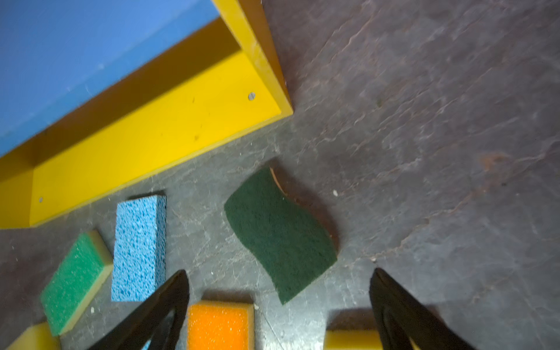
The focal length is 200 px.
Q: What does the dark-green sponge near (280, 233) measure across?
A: Around 7.1 centimetres across.
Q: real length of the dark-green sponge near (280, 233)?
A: It measures roughly 11.5 centimetres.
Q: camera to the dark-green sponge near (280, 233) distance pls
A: It's about 19.6 centimetres away.
